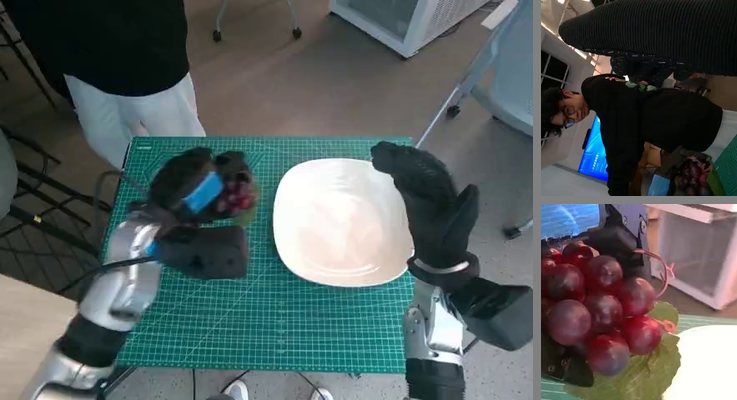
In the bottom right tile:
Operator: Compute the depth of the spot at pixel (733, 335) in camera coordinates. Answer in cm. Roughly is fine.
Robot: 33 centimetres
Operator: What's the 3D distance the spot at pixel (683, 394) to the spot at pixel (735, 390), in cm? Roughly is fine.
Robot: 7 centimetres
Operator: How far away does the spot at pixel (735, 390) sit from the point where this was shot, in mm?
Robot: 298 millimetres
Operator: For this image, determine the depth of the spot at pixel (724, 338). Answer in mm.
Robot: 320 millimetres
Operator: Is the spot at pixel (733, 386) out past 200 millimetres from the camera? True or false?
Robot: true
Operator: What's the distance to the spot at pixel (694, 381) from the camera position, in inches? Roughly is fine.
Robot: 11 inches
